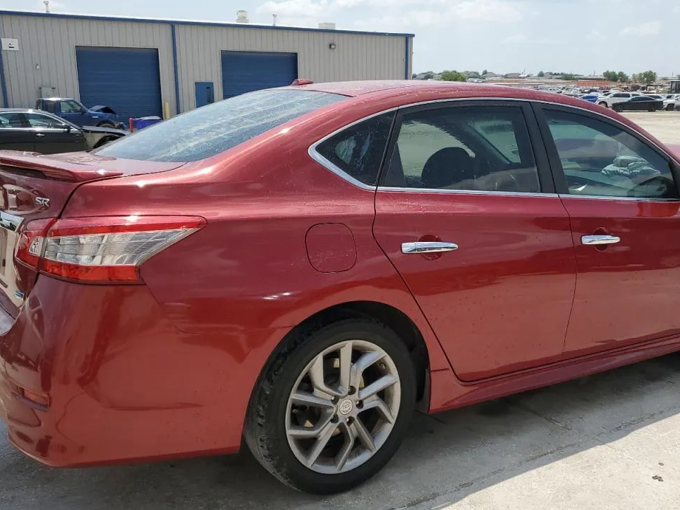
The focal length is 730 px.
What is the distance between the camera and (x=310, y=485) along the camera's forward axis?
2882 millimetres

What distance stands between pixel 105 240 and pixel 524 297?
5.96 feet

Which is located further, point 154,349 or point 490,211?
point 490,211

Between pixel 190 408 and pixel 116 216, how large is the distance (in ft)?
2.30

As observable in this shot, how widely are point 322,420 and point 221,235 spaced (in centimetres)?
86

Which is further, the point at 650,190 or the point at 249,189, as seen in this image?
the point at 650,190

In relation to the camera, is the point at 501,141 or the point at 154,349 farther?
the point at 501,141

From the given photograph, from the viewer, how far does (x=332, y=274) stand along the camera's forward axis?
2712 mm

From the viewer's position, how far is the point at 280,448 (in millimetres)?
2763

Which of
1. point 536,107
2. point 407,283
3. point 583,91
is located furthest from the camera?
point 583,91

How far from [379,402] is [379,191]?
2.81ft

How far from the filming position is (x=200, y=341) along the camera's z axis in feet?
8.26

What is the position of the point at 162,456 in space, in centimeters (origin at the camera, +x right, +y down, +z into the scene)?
(-62, 71, 260)

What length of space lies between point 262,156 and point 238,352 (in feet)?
2.41

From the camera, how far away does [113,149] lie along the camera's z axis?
3.44m

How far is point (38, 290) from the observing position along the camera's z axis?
2490 mm

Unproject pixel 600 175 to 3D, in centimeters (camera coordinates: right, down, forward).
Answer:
(134, -41, 372)

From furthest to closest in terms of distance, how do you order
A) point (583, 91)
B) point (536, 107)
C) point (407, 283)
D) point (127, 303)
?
point (583, 91), point (536, 107), point (407, 283), point (127, 303)

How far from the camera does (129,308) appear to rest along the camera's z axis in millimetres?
2415

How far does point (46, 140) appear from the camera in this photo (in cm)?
1682

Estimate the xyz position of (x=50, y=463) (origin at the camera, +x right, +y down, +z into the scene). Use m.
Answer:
(-0.97, 0.70, 2.51)

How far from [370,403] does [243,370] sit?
61 centimetres

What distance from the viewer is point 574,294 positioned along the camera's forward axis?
344 centimetres
